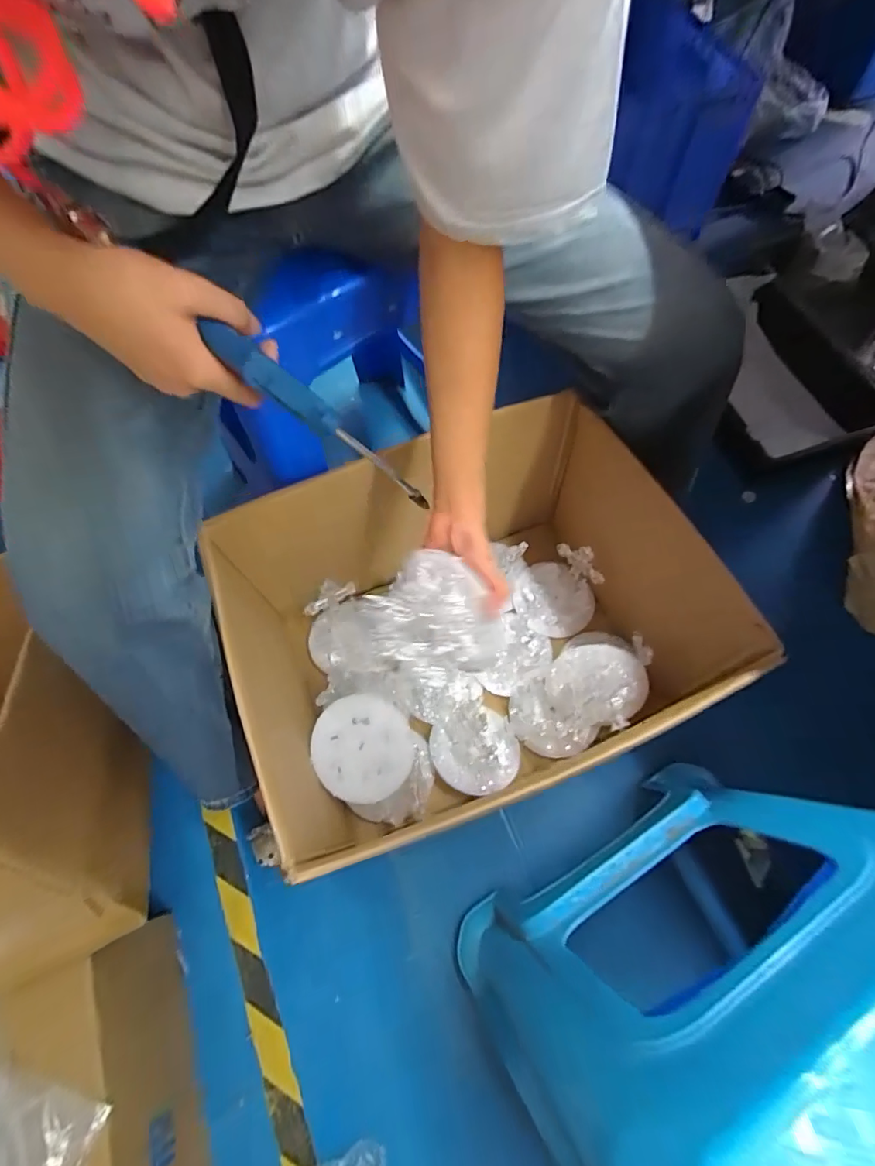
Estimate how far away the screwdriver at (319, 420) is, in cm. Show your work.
Opposite edges: (202, 318), (426, 510)
Physical span across the line of sight ≈ 19.3 cm
Apparent span = √((426 − 202)² + (510 − 318)²) = 295 px
Focal length ≈ 510 px
Depth = focal length × physical span / apparent span = 510 × 19.3 / 295 = 33.4 cm
